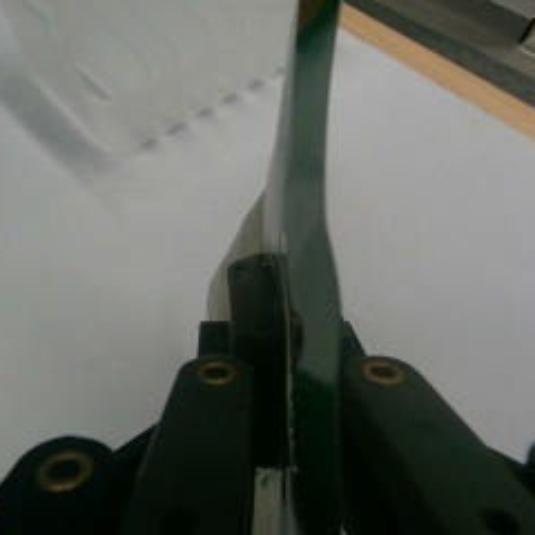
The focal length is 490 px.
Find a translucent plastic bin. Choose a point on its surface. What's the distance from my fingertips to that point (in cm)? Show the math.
Where the fingertips would meet: pixel (264, 295), depth ≈ 11.2 cm
Translucent plastic bin: pixel (137, 61), depth ≈ 28.2 cm
Ahead = object depth - fingertip depth = 28.2 - 11.2 = 17.0 cm
Right of the fingertips ≈ -6.1 cm
Down from the fingertips ≈ -12.6 cm
Total distance = √(ahead² + right² + down²) = √(17.0² + (-6.1)² + (-12.6)²) = 22.0 cm
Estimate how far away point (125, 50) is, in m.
0.280
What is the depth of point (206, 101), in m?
0.335
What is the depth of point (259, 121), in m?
0.345
